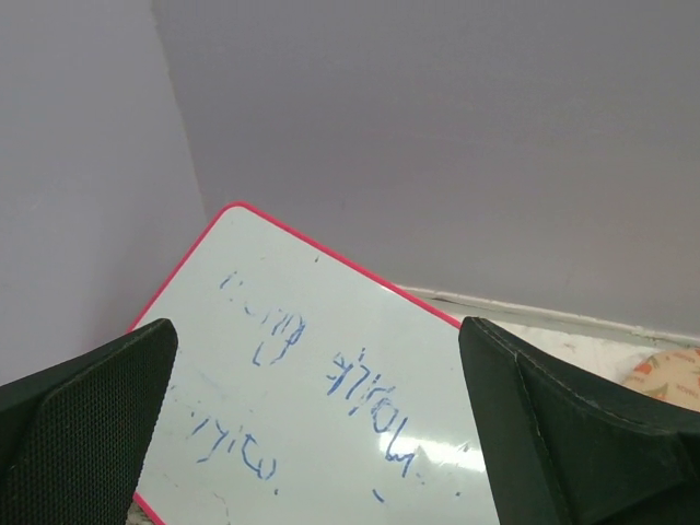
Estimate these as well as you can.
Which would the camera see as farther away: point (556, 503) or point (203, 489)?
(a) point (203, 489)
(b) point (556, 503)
a

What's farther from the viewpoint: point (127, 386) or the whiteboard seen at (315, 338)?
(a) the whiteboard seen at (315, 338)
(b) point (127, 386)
a

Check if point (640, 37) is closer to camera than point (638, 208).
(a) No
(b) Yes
b

